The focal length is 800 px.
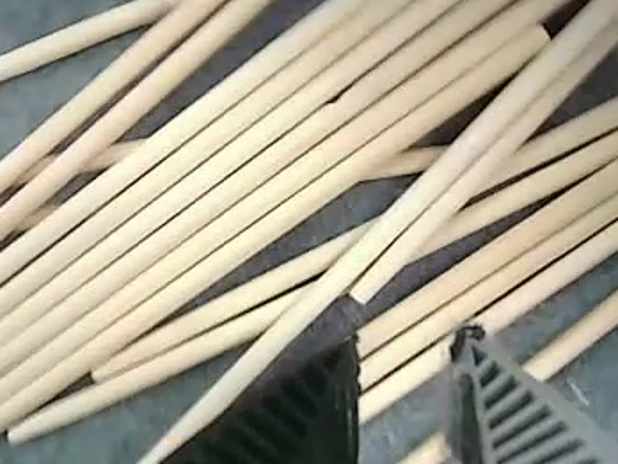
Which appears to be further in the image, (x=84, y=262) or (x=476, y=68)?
(x=84, y=262)

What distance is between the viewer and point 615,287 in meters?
0.169

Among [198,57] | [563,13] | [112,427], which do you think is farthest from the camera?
[112,427]

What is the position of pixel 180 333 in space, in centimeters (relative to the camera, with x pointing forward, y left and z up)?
(19.5, 3.0, -2.4)

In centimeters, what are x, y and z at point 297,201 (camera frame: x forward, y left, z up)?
(18.2, 0.3, 0.7)

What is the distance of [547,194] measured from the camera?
16.8 cm

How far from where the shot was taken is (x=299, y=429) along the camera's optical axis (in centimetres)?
11.0

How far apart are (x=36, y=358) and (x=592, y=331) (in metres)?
0.133

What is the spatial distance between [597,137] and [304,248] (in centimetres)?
7.1

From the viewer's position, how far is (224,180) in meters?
0.187

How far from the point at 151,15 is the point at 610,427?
5.51 inches

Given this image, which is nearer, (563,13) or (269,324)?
(563,13)

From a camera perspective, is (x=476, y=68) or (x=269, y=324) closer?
(x=476, y=68)

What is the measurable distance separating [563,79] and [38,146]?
4.85 inches

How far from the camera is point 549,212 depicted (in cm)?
16.9

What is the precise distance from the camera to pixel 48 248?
0.657 ft

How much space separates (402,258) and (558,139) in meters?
0.042

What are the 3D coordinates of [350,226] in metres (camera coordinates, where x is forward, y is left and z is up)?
(0.186, -0.010, 0.001)

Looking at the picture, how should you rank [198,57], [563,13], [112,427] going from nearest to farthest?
[563,13]
[198,57]
[112,427]

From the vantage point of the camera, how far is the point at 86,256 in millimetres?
197

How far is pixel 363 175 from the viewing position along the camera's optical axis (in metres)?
0.180

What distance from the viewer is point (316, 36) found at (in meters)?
0.177
